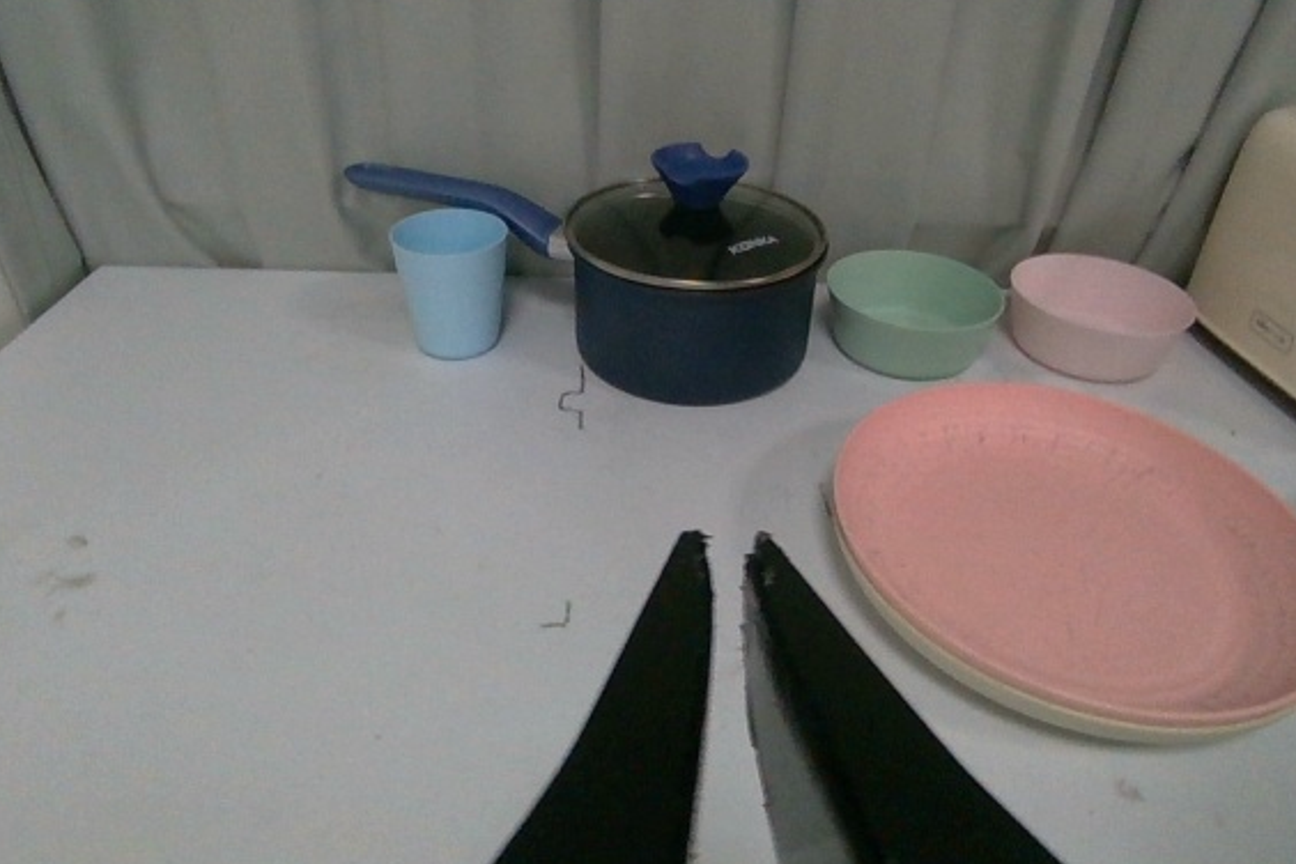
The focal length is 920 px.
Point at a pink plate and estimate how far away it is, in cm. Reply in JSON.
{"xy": [1088, 564], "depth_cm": 44.8}
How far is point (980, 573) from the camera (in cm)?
44.0
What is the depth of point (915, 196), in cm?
66.6
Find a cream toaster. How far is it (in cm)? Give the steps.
Pixel: (1276, 276)
Edges: (1274, 111), (1274, 384)
Apparent size = 384 − 111 = 273 px
True size ≈ 18.1 cm
Depth = focal length × true size / apparent size = 920 × 18.1 / 273 = 61.0 cm
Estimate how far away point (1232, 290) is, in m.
0.63
